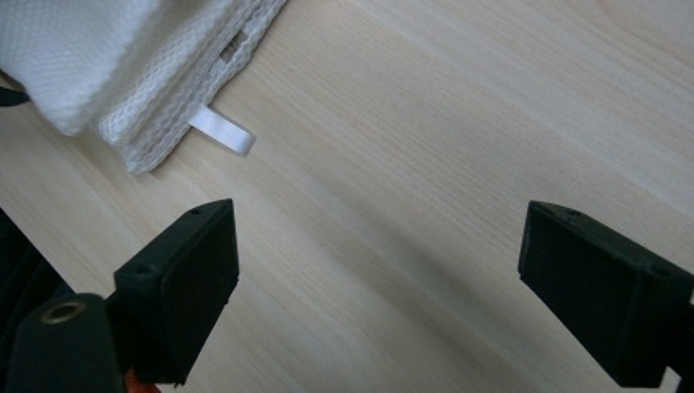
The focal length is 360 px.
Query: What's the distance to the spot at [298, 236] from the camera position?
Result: 15.4 centimeters
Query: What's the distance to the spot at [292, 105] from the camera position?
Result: 16.2 centimeters
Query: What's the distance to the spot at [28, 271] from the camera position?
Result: 21.4 centimeters
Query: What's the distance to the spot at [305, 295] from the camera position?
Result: 15.0 centimeters
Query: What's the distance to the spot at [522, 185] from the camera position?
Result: 13.8 centimeters
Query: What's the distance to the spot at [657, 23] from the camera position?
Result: 13.5 centimeters
